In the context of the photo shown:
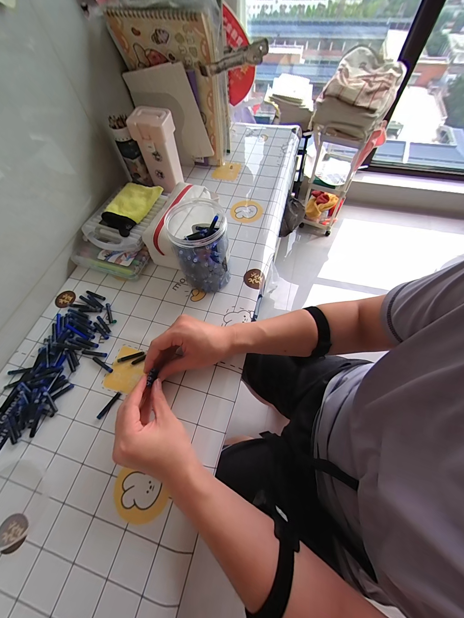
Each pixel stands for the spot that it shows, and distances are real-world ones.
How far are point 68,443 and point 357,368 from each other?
57.1 cm

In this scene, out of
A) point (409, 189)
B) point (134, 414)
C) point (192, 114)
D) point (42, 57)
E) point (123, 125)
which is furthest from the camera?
point (409, 189)

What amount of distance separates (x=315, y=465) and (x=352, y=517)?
0.09m

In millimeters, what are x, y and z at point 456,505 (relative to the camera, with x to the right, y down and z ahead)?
(203, 179, 211)

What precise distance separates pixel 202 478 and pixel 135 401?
0.13 meters

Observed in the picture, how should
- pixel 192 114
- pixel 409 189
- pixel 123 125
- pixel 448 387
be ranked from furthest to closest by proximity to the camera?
pixel 409 189 > pixel 192 114 > pixel 123 125 > pixel 448 387

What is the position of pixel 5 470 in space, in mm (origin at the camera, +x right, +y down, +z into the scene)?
(-339, 242, 349)

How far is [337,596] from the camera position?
0.26 meters

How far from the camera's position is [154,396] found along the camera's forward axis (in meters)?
0.35

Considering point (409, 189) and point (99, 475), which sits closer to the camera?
point (99, 475)

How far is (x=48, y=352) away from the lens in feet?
1.38

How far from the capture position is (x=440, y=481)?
0.23 m

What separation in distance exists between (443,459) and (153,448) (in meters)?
0.32

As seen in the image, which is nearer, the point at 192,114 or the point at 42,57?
the point at 42,57

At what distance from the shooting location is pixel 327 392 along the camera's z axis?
507mm

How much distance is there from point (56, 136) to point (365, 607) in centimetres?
82.7

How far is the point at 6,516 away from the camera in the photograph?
0.32 m

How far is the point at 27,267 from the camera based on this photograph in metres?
0.43

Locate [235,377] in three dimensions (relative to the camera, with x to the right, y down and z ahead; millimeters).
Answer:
(6, 120, 406)

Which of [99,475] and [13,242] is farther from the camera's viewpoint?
[13,242]

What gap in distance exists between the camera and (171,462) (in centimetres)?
29.1

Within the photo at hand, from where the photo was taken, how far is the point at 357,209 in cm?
177.2

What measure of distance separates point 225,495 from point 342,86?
1.49 m
